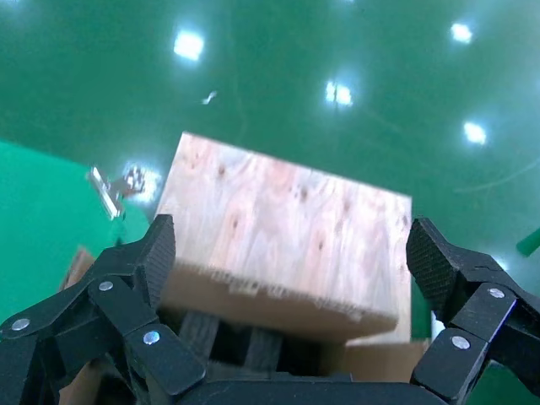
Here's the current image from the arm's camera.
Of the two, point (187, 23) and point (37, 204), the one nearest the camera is point (37, 204).
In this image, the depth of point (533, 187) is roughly 68.6 cm.
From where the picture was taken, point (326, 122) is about 61.4 cm away.
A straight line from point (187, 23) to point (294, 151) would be 28.1 cm long.
